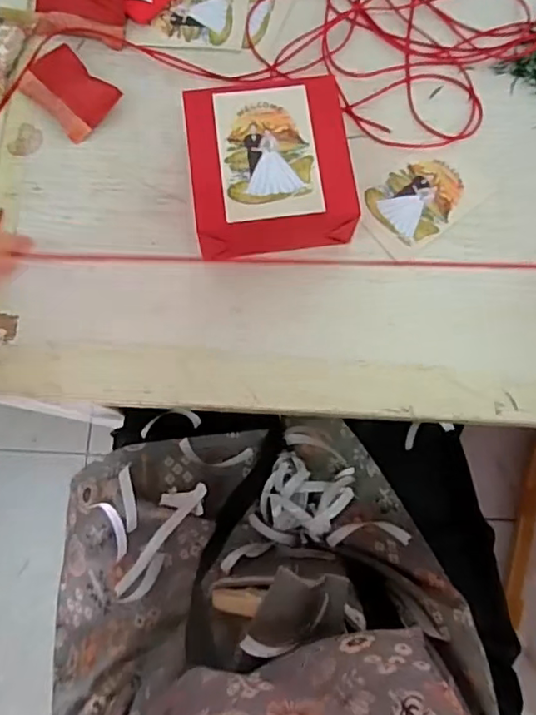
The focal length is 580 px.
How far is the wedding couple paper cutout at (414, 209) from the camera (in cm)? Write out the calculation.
Endpoints: (381, 226), (457, 171)
True size ≈ 6.5 cm
Size in the image = √((457 - 381)² + (226 - 171)²) = 94 px
Distance = focal length × true size / size in the image = 580 × 6.5 / 94 = 40.1 cm
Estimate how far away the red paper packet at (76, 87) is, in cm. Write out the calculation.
Endpoints: (33, 60), (101, 123)
True size ≈ 6.7 cm
Size in the image = √((101 - 33)² + (123 - 60)²) = 93 px
Distance = focal length × true size / size in the image = 580 × 6.7 / 93 = 41.8 cm
